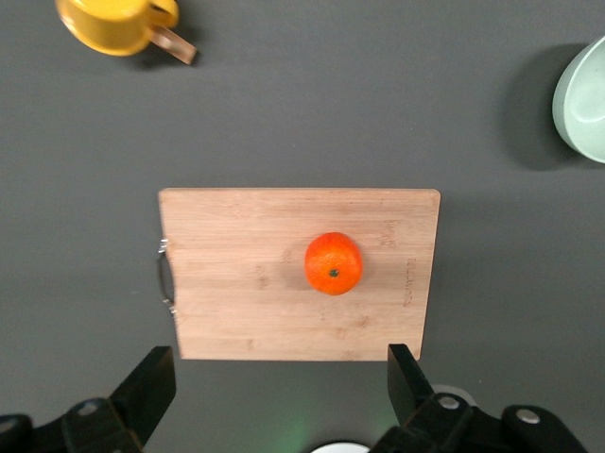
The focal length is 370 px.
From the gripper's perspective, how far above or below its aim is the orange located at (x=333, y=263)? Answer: up by 0.6 centimeters
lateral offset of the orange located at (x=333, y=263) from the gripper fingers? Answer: right by 4.0 centimeters
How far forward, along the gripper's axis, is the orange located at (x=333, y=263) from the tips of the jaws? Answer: ~23.4 centimeters
